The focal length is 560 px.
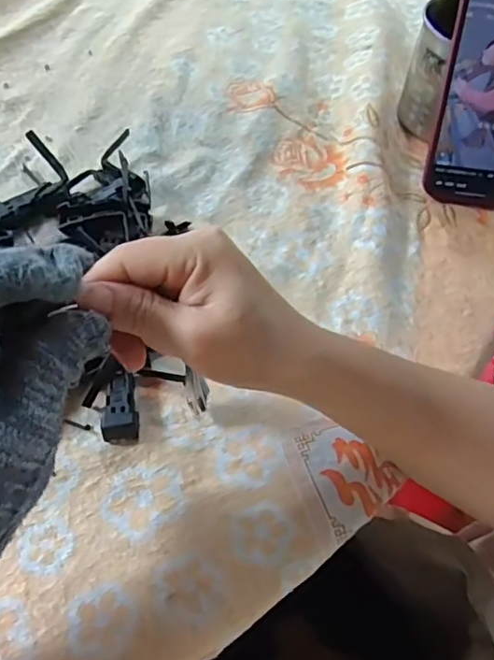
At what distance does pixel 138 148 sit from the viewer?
1.558 feet

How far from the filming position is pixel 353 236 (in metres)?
0.424

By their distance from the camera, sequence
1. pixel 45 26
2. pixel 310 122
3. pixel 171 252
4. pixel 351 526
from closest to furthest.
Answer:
pixel 171 252 → pixel 351 526 → pixel 310 122 → pixel 45 26

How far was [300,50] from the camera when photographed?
0.577m

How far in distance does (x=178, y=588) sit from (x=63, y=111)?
410 millimetres

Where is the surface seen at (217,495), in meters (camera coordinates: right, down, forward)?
(-0.017, 0.092, 0.313)

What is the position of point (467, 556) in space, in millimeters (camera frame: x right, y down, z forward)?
(176, 181, 441)

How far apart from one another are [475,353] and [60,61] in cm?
46.1

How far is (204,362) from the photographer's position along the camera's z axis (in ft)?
0.755

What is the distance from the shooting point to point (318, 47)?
0.591m

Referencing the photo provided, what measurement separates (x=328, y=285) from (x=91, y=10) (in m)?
0.423

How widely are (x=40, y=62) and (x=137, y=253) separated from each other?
0.406m

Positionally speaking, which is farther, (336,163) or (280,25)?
(280,25)

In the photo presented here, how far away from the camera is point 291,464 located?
325 mm

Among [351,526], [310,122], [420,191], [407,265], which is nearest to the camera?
[351,526]

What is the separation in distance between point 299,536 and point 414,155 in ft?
1.138

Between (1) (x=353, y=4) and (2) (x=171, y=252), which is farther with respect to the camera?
(1) (x=353, y=4)

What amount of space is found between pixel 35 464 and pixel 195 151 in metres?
0.338

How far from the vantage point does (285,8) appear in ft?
2.059

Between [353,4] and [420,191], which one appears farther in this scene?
[353,4]

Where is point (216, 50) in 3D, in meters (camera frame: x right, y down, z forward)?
(-0.030, -0.277, 0.570)

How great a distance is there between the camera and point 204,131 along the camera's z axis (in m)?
0.497

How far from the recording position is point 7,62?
0.541m
